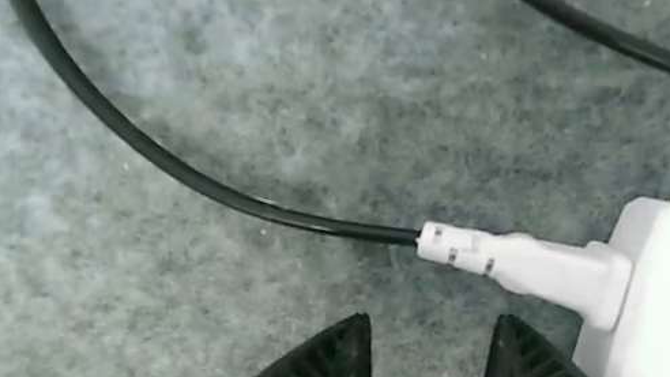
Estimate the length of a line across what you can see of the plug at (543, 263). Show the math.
Actual span: about 3.7 cm
Edge pixels: (441, 223), (623, 295)
Span in pixels = sqrt((623 - 441)^2 + (295 - 223)^2) = 196 px
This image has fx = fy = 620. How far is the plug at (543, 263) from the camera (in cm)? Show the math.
Depth = focal length * actual span / span in pixels = 620 * 3.7 / 196 = 11.7 cm
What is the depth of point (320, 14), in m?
0.12
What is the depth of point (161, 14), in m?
0.12
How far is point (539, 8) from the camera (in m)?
0.12
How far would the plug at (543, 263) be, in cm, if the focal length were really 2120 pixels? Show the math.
Depth = focal length * actual span / span in pixels = 2120 * 3.7 / 196 = 40.0 cm
